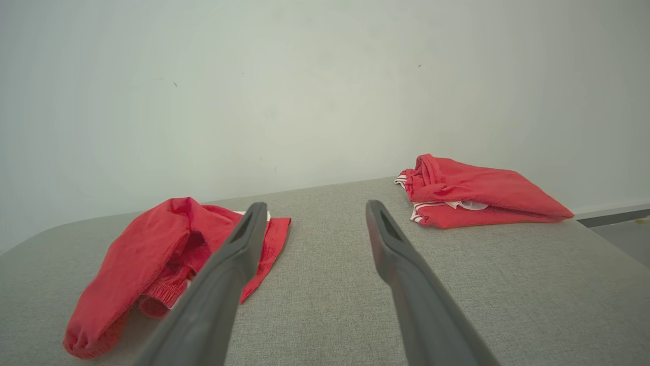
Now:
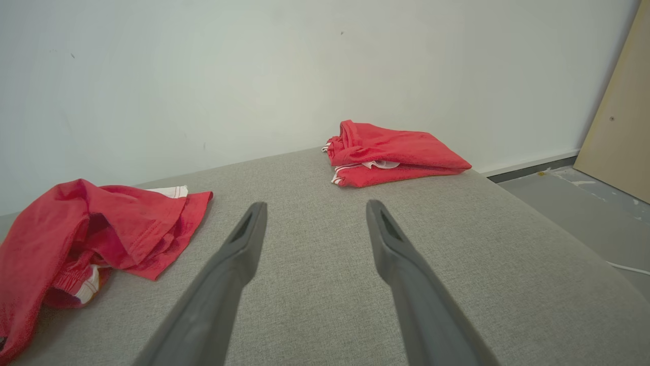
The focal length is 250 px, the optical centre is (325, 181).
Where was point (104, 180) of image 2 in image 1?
[186, 193]
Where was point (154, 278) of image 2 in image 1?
[241, 302]
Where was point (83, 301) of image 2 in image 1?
hidden
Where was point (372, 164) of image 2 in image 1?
[458, 205]
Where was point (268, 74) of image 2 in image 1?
[343, 105]
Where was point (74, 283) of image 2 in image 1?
[171, 296]
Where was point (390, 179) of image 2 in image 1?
[479, 223]
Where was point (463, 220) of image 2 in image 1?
[573, 280]
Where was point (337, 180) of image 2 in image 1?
[417, 218]
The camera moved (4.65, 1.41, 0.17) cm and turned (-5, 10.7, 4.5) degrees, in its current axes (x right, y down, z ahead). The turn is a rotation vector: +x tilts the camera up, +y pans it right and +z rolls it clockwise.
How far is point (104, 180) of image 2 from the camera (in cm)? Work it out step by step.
In image 1: (186, 193)
Lens distortion: too large to triangulate
Depth ≈ 60.1 cm
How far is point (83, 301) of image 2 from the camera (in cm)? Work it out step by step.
In image 1: hidden, so can't triangulate
Depth ≈ 22.7 cm
